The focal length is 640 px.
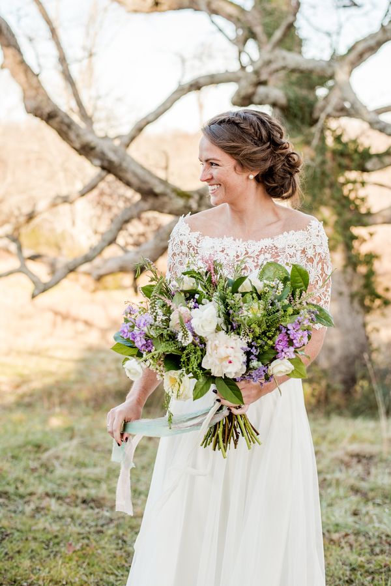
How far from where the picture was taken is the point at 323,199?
25.7ft

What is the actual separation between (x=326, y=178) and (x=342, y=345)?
6.77 ft

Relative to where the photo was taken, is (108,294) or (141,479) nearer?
(141,479)

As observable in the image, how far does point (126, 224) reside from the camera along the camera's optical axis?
7.36 m

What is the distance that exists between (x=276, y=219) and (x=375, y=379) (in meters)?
5.83

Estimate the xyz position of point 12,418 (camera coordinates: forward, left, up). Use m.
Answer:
(6.98, 1.99, -1.36)

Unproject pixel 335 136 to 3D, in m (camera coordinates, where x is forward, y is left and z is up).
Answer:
(7.95, -1.73, 1.94)

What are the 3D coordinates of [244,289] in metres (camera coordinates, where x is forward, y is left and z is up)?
(1.98, -0.15, 0.01)

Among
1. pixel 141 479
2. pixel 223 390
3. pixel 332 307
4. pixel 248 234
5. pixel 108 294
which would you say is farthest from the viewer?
pixel 108 294

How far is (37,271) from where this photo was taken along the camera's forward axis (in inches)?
551

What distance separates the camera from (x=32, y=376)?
908 centimetres

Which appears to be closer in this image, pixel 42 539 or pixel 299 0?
pixel 42 539

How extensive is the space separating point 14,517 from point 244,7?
21.0 feet

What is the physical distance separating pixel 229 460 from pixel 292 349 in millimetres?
732

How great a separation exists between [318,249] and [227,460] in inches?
35.0

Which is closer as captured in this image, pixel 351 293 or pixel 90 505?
pixel 90 505

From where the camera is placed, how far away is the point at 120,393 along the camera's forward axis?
8.12 m

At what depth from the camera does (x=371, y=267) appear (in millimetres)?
8148

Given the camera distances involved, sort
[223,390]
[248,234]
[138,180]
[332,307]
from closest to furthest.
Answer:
[223,390] < [248,234] < [138,180] < [332,307]

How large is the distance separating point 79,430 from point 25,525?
2.37 metres

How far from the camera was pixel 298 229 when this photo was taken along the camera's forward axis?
253cm

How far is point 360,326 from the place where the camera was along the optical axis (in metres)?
8.12

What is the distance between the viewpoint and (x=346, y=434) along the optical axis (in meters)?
6.44
